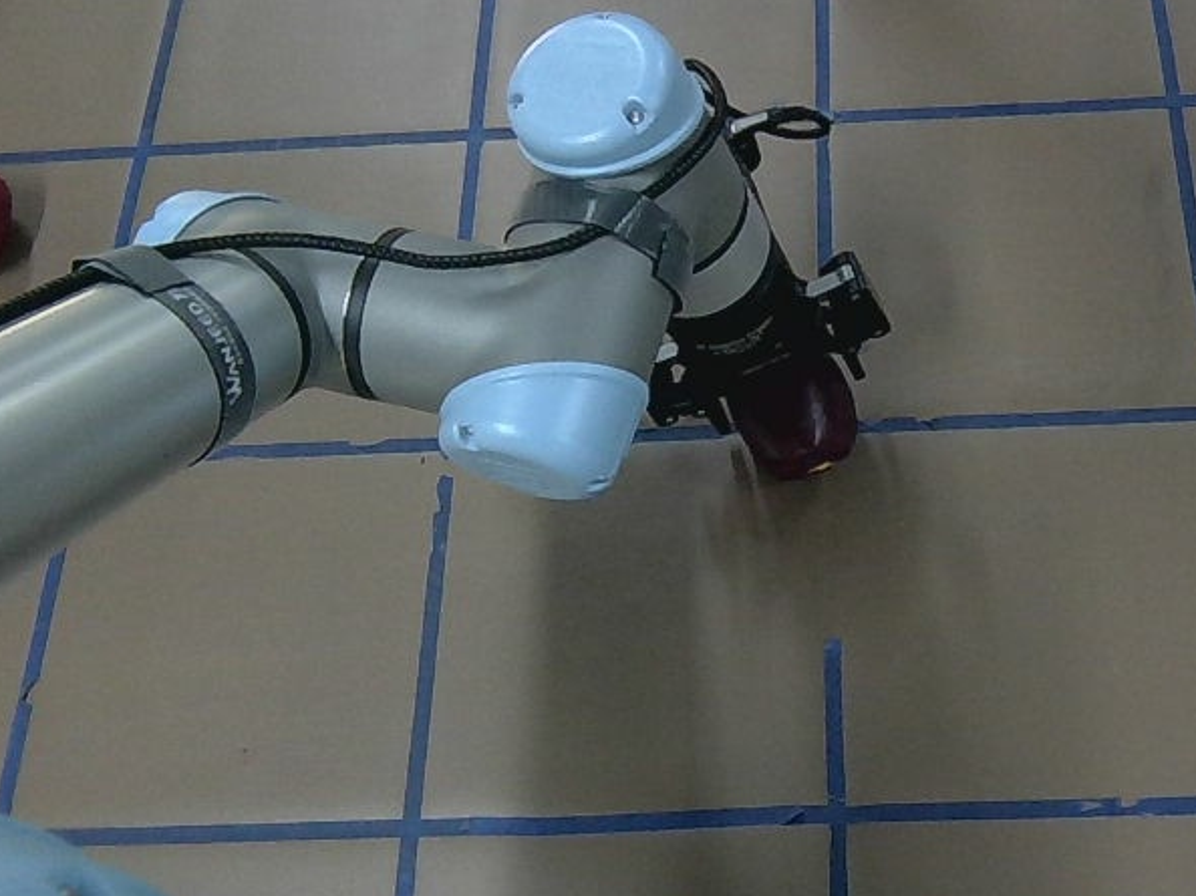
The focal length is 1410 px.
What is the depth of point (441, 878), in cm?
78.0
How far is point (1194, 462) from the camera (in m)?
0.86
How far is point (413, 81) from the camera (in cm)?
101.6
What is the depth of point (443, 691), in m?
0.83
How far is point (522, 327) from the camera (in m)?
0.56
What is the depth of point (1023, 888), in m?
0.77
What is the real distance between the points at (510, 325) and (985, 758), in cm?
39.4
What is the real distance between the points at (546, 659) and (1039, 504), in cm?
31.1
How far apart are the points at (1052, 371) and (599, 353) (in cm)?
41.3
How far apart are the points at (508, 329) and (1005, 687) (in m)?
0.39
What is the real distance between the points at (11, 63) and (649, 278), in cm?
73.6
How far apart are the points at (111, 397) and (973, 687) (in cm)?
50.2
